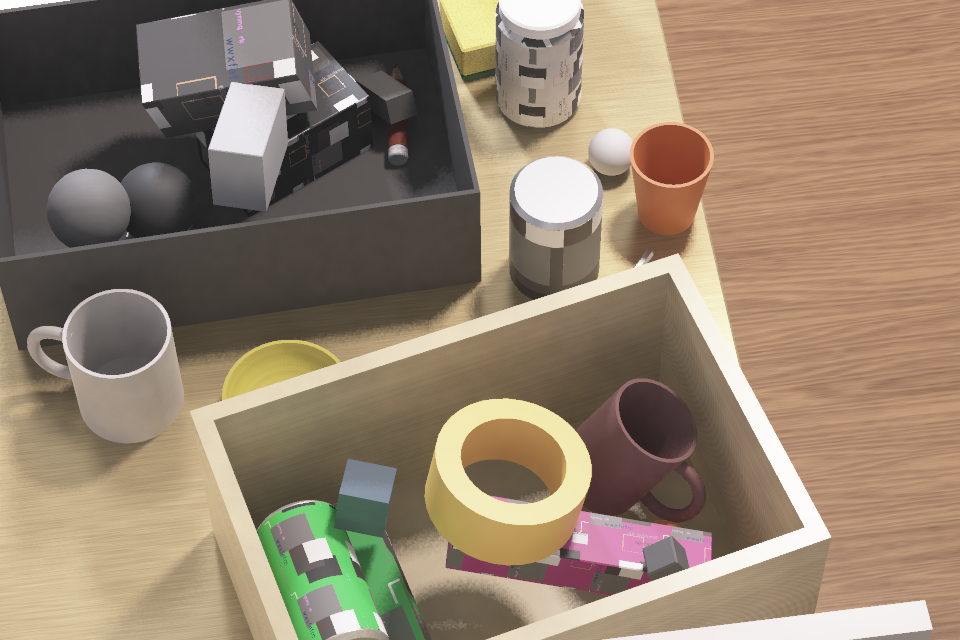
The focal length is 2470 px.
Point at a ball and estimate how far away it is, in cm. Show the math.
Location: (610, 151)
Opposite edges: (608, 174), (611, 128)
Apparent size = sqrt((611 - 608)**2 + (174 - 128)**2) = 46 px
Actual size ~ 3.8 cm
Depth = focal length * actual size / apparent size = 2470 * 3.8 / 46 = 204.0 cm
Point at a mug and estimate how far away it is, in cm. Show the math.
Location: (118, 348)
Opposite edges: (80, 303), (157, 434)
Apparent size = sqrt((157 - 80)**2 + (434 - 303)**2) = 152 px
Actual size ~ 12.0 cm
Depth = focal length * actual size / apparent size = 2470 * 12.0 / 152 = 195.0 cm
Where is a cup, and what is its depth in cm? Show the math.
Location: (670, 175)
Opposite edges: (672, 122), (672, 234)
Apparent size = 234 - 122 = 112 px
Actual size ~ 9.3 cm
Depth = focal length * actual size / apparent size = 2470 * 9.3 / 112 = 205.1 cm
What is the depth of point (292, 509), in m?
1.78
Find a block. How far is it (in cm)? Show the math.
Location: (388, 97)
Opposite edges: (370, 105), (406, 87)
Apparent size = sqrt((406 - 370)**2 + (105 - 87)**2) = 40 px
Actual size ~ 3.5 cm
Depth = focal length * actual size / apparent size = 2470 * 3.5 / 40 = 216.1 cm
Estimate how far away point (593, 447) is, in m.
1.81
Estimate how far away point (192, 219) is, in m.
2.02
